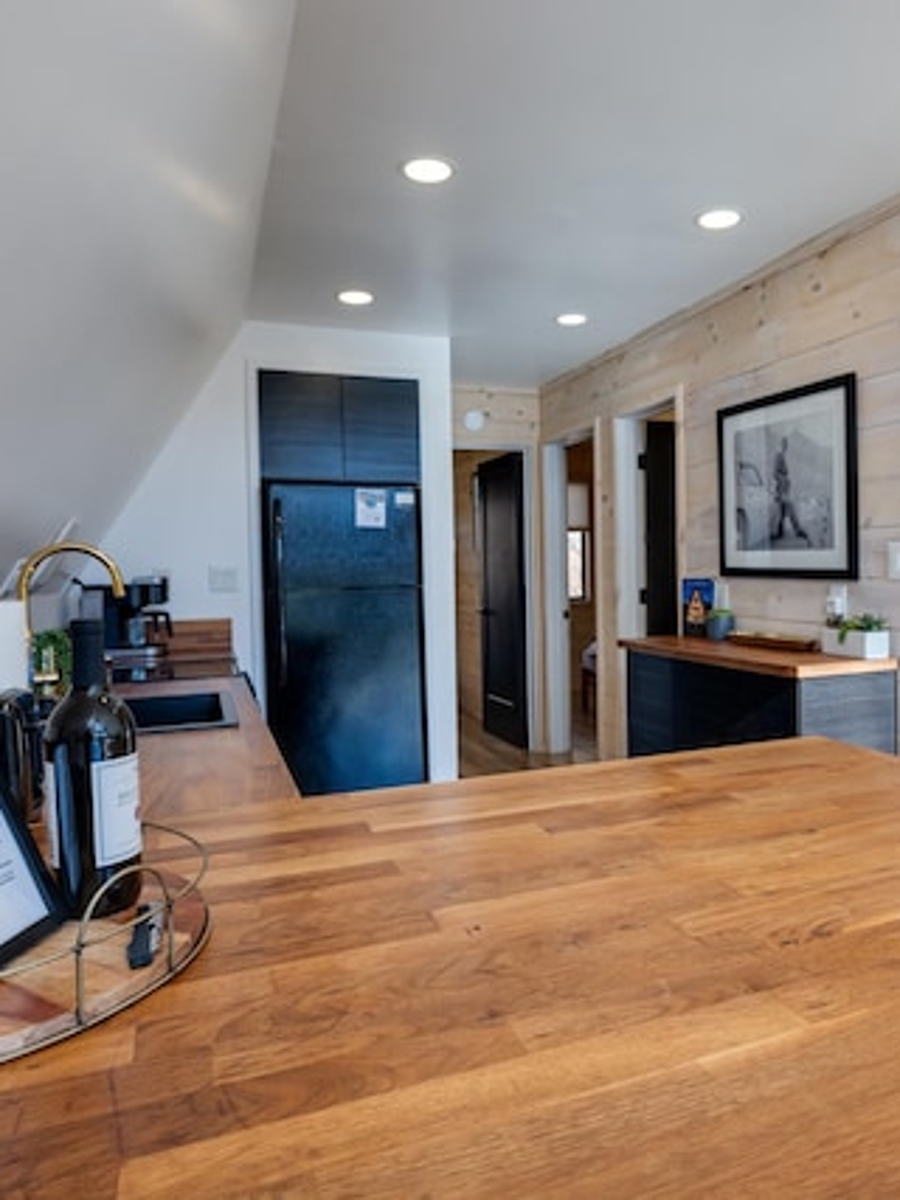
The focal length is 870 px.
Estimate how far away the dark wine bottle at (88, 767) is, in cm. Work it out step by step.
Endpoints: (84, 618), (98, 917)
Physical span ≈ 26.4 cm
Span in the image = √((98 − 84)² + (917 − 618)²) = 299 px
Depth = focal length × physical span ÷ span in the image = 870 × 26.4 ÷ 299 = 76.8 cm
